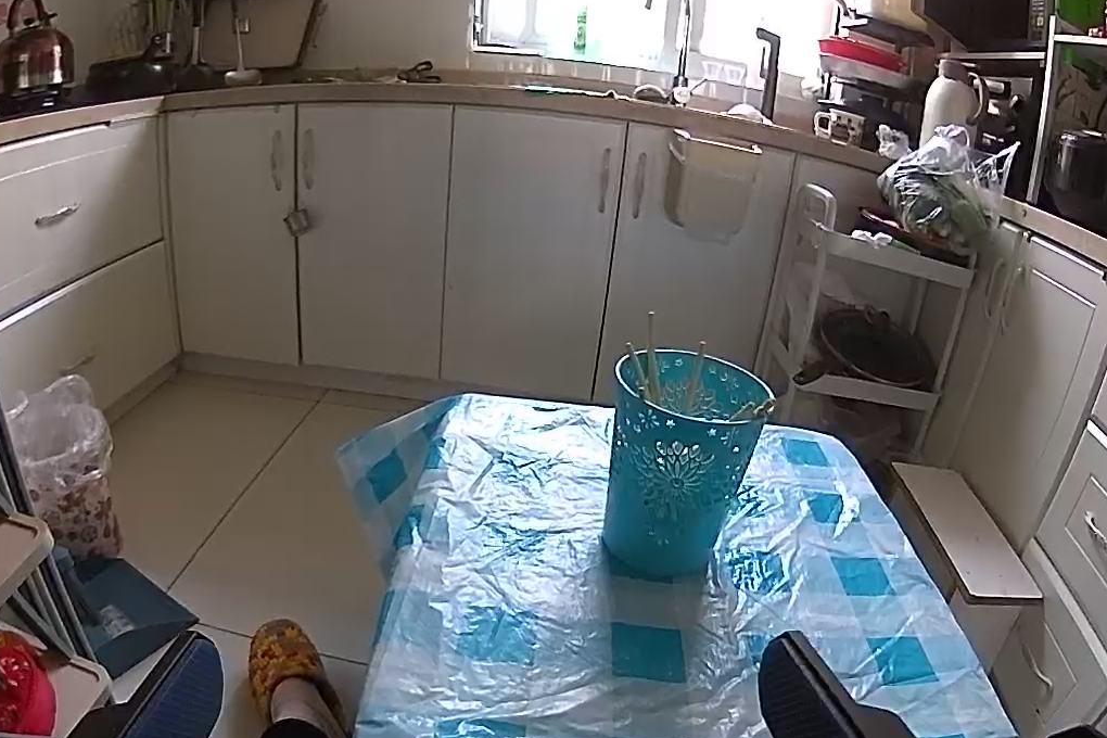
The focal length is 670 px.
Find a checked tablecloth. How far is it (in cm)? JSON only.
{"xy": [665, 669], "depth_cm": 45.0}
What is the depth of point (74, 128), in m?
1.056
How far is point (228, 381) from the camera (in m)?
1.704
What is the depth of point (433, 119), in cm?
130.8
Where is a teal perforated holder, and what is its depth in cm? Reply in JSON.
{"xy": [676, 468], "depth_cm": 48.3}
